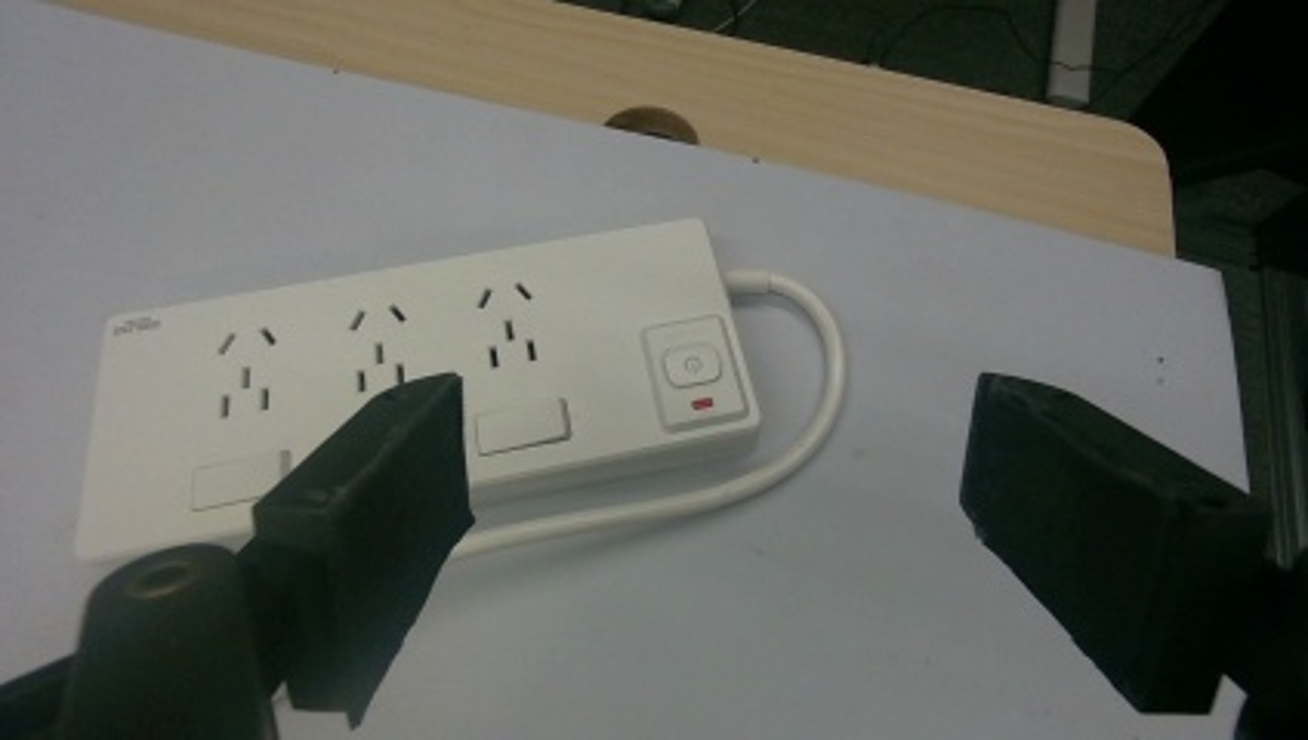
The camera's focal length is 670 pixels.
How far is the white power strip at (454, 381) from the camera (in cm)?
21.6
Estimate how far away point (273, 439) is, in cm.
21.2
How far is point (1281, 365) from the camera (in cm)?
86.5
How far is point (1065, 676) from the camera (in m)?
0.208
